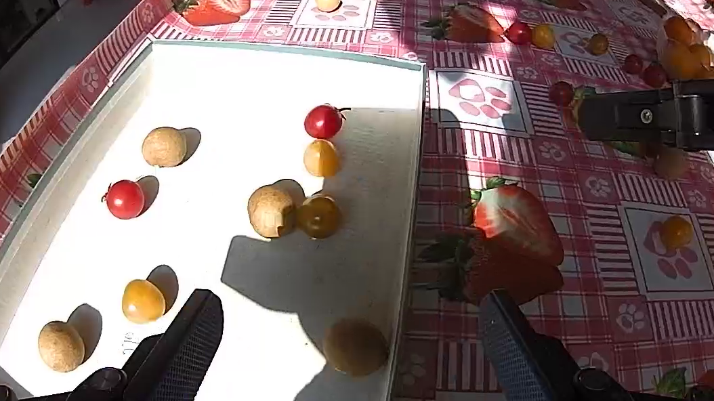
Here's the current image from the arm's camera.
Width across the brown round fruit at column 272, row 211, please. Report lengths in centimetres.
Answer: 2.4 centimetres
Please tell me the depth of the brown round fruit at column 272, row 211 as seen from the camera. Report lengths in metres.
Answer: 0.199 metres
